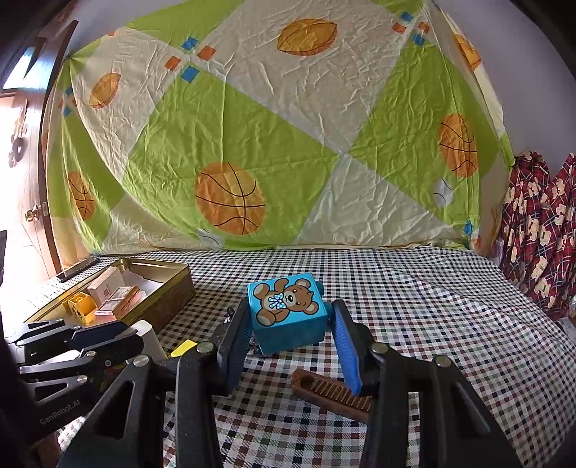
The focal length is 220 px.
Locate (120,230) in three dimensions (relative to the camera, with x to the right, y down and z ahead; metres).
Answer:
(-0.480, -0.049, 0.489)

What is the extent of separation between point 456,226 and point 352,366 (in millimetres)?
539

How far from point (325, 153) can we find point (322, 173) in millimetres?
42

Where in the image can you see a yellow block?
[183,347]

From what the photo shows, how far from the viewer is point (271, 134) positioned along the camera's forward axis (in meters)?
0.399

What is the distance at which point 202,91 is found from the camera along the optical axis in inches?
14.26

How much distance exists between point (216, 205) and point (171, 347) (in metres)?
0.310

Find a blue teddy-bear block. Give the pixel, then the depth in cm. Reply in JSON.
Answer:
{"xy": [286, 311], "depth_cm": 10.7}

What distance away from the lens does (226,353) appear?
7.1 cm

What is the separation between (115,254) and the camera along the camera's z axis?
0.511 m

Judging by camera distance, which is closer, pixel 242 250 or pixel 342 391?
pixel 342 391

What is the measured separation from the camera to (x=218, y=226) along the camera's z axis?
466mm

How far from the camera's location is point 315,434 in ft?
0.415

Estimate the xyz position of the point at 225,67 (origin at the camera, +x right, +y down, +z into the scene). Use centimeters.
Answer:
(-14.0, -39.1, 34.4)

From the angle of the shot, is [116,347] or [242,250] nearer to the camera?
[116,347]

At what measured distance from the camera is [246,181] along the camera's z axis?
431 mm

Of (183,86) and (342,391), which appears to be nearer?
(342,391)

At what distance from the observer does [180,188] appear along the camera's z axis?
436 millimetres

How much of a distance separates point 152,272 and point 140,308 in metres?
0.173
